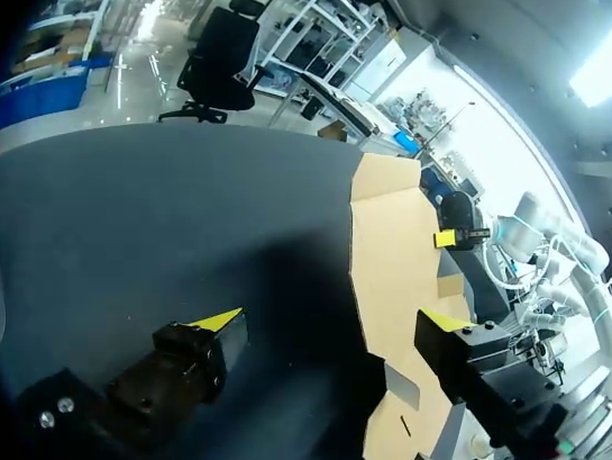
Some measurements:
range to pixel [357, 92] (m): 3.56
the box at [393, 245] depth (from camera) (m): 0.22
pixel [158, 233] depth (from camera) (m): 0.21
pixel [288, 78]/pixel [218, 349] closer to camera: pixel [218, 349]
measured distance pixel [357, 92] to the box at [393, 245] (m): 4.18
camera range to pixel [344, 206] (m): 0.46
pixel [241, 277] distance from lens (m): 0.24
